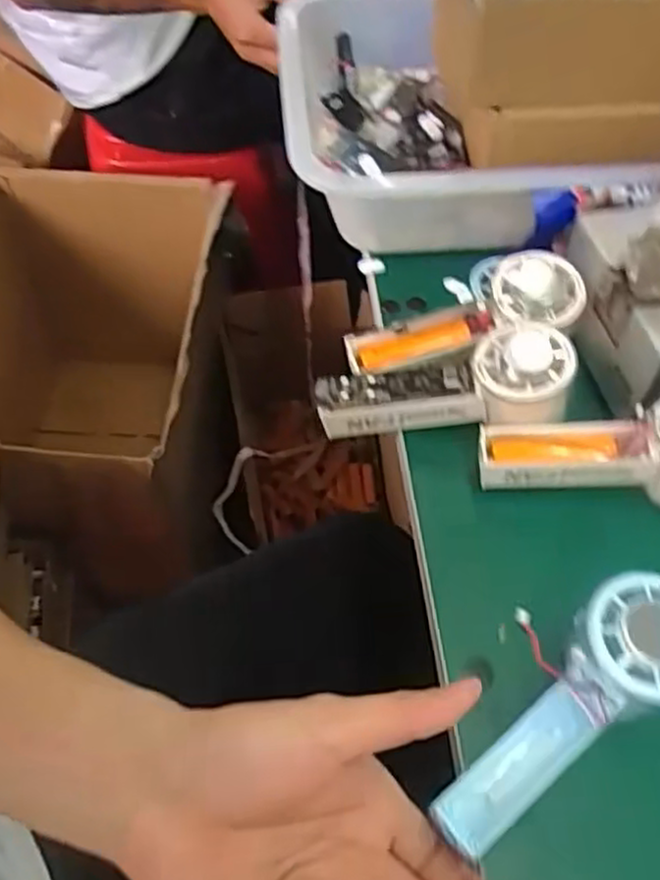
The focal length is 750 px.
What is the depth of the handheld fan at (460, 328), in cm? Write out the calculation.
Endpoints: (344, 341), (583, 280)
True span ≈ 15.5 cm
Apparent span = √((583 - 344)² + (341 - 280)²) = 247 px
Depth = focal length × true span / apparent span = 750 × 15.5 / 247 = 47.1 cm
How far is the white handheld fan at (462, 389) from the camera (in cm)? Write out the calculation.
Endpoints: (314, 391), (578, 369)
True span ≈ 16.1 cm
Apparent span = √((578 - 314)² + (391 - 369)²) = 265 px
Depth = focal length × true span / apparent span = 750 × 16.1 / 265 = 45.6 cm
